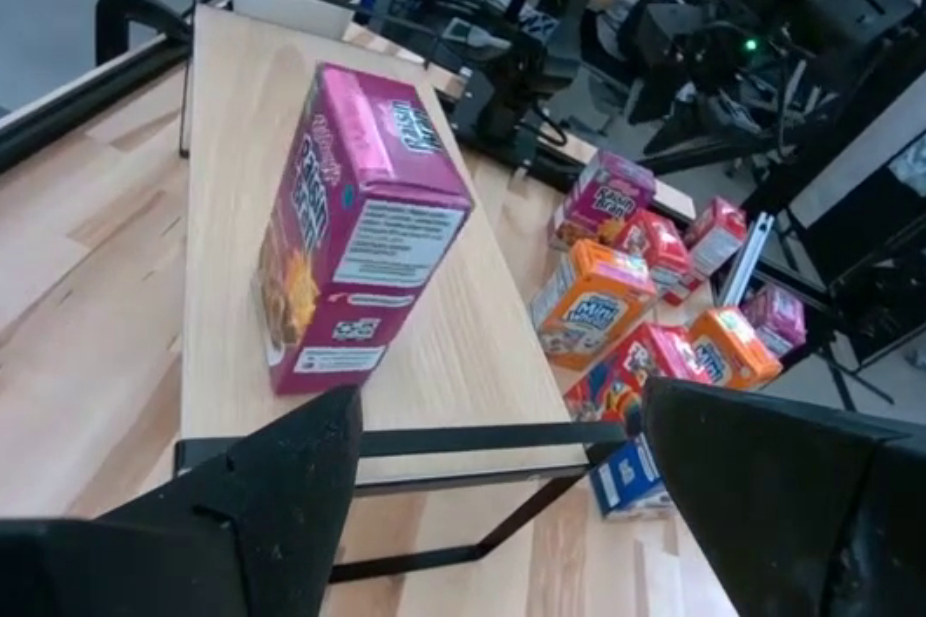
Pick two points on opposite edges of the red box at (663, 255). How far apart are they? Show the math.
Real size ≈ 8.0 cm
Opposite edges: (629, 218), (683, 276)
Apparent size = sqrt((683 - 629)^2 + (276 - 218)^2) = 79 px
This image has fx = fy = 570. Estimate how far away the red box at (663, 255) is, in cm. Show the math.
Distance = focal length * real size / apparent size = 570 * 8.0 / 79 = 57.7 cm
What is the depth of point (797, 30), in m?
0.453
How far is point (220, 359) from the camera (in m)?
0.253
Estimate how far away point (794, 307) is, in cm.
57.8
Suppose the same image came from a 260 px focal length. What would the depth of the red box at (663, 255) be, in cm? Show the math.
Distance = focal length * real size / apparent size = 260 * 8.0 / 79 = 26.3 cm
